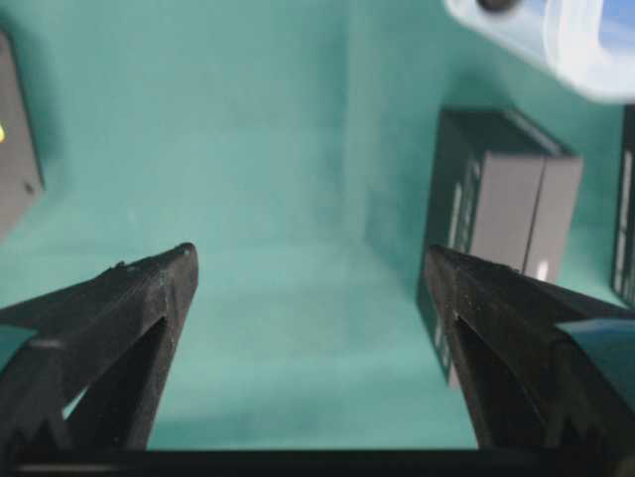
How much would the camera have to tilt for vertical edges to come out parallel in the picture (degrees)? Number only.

62

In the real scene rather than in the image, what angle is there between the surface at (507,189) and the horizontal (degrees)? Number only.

6

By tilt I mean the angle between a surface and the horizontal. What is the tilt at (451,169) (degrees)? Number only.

89

